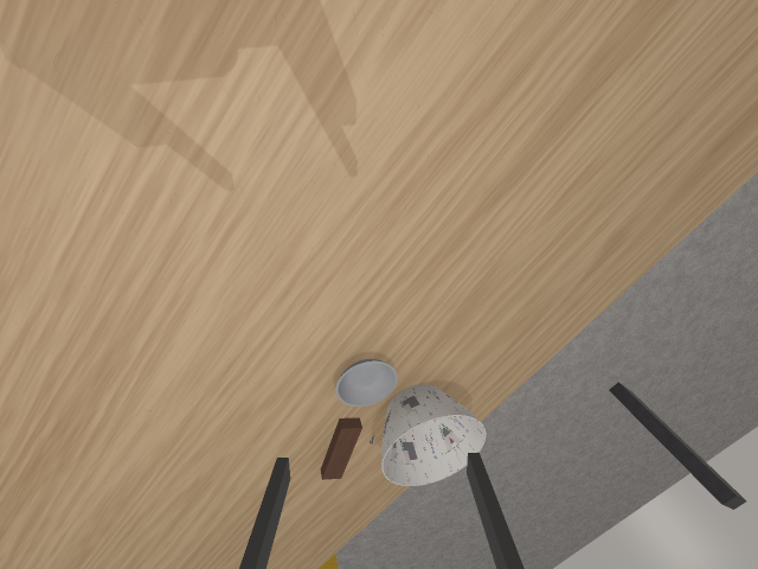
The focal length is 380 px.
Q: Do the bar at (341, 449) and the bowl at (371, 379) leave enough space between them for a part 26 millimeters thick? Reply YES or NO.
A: YES
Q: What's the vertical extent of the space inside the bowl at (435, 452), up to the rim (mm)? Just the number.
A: 72
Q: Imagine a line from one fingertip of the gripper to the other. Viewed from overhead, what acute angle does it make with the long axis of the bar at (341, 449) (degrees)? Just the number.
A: 71
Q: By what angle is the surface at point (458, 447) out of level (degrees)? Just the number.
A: 71
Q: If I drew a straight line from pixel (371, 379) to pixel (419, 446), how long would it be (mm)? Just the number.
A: 149
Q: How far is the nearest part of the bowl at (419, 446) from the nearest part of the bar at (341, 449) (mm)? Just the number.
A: 30
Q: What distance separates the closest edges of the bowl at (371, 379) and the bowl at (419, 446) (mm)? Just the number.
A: 23
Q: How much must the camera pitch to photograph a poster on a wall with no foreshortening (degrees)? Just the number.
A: 54
